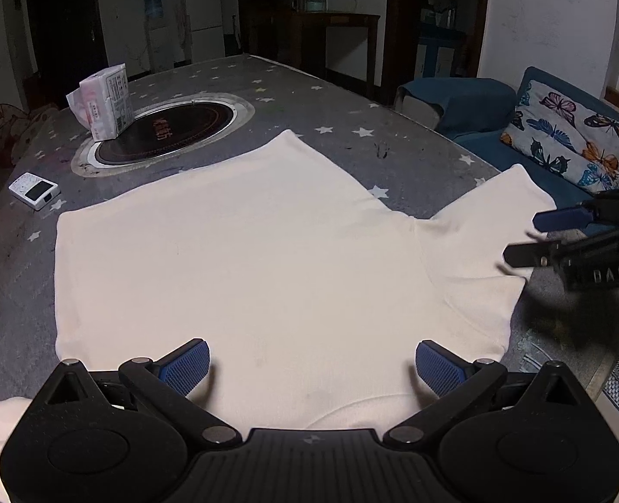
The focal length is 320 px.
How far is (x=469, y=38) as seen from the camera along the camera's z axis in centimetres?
251.8

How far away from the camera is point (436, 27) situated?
2351 millimetres

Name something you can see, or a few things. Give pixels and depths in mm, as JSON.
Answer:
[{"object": "starry desk", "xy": [355, 103], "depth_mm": 493}, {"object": "round cooktop", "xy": [169, 129], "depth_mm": 449}, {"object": "tissue pack", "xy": [102, 105], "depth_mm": 405}]

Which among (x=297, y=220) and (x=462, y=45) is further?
(x=462, y=45)

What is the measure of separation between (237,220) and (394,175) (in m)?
0.167

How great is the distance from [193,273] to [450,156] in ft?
1.056

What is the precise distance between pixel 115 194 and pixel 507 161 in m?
1.238

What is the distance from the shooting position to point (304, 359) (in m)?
0.169

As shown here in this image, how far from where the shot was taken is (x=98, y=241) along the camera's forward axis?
0.239 m

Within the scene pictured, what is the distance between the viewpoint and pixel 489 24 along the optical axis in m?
1.289

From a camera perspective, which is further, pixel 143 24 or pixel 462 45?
pixel 143 24

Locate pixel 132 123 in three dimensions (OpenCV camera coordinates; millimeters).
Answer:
(-327, -241, 498)

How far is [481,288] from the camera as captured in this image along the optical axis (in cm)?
19.9

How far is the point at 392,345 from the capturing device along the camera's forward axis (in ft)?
0.568

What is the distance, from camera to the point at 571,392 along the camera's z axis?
0.197 feet

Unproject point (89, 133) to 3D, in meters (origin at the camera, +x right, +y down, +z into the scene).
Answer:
(-0.424, -0.233, 0.486)

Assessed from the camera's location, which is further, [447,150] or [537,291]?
[447,150]

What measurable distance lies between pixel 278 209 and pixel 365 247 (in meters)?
0.081
